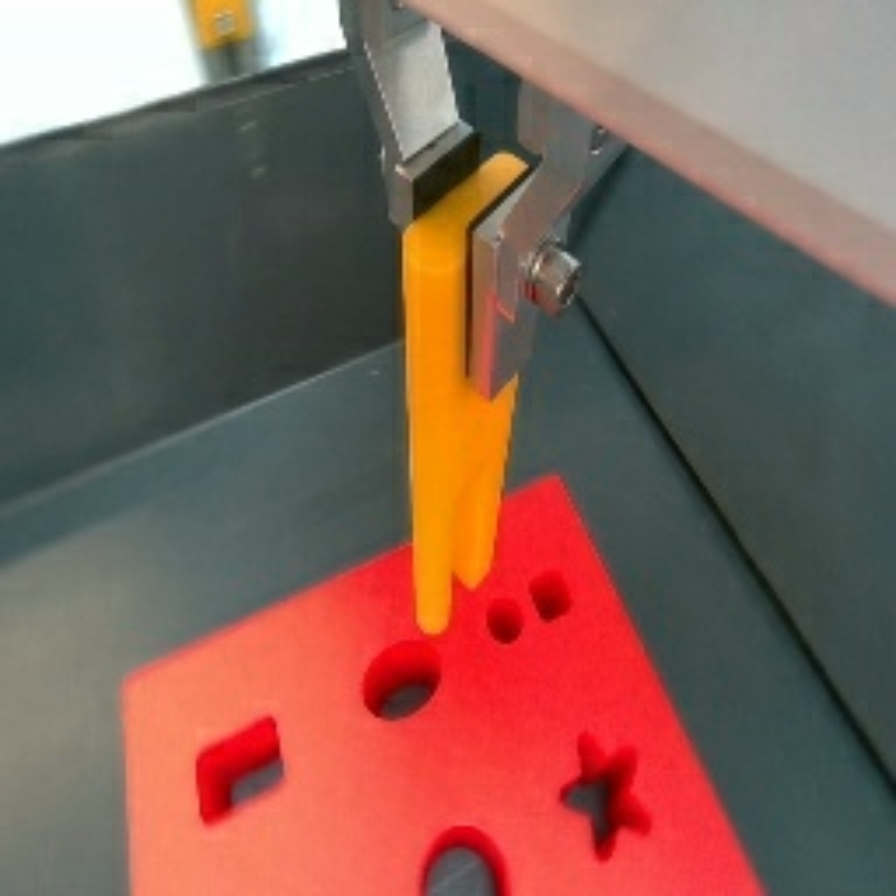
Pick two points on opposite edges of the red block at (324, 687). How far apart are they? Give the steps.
True span: about 24.4 cm
Edge pixels: (127, 687), (659, 687)
Span in pixels = 659 - 127 = 532 px
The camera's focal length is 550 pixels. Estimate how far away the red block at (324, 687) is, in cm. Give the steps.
Distance from the camera = focal length * true span / span in pixels = 550 * 24.4 / 532 = 25.2 cm
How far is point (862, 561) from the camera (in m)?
0.29
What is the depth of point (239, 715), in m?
0.24
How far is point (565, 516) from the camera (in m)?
0.29
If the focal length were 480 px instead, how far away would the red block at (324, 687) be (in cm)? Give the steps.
Distance from the camera = focal length * true span / span in pixels = 480 * 24.4 / 532 = 22.0 cm
